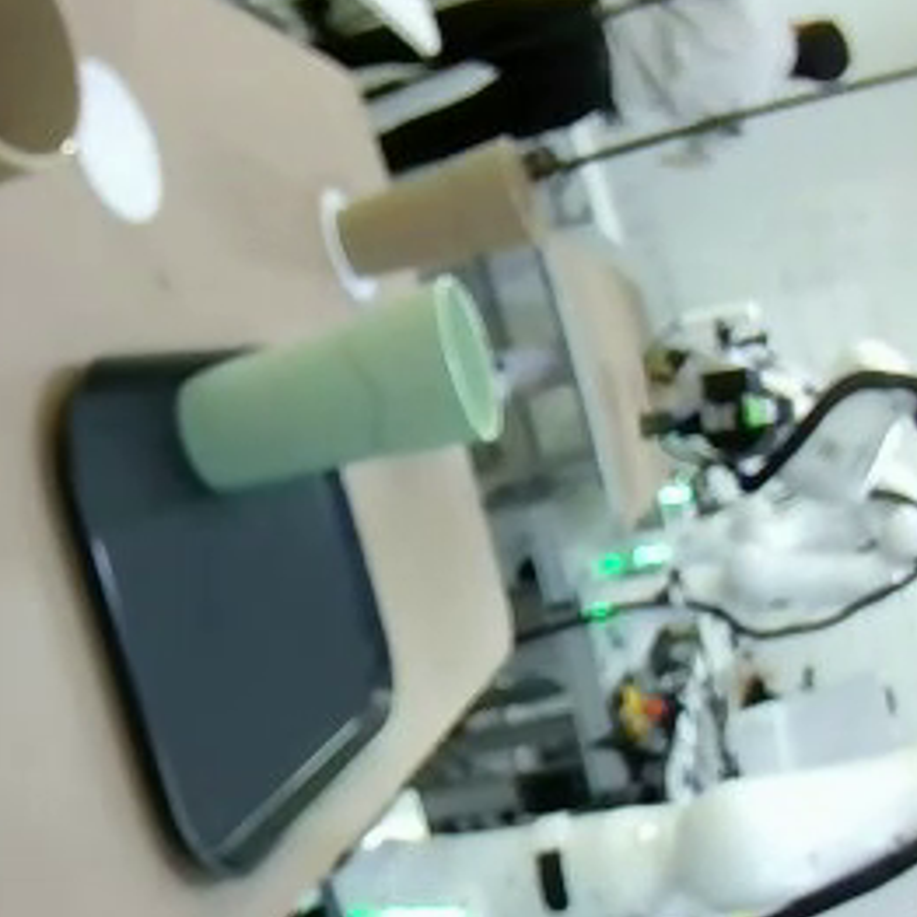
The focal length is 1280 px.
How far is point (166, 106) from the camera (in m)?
0.780
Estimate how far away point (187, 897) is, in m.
0.590
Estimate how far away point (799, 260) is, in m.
4.493
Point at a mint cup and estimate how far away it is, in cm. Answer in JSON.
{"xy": [390, 386], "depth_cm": 63.6}
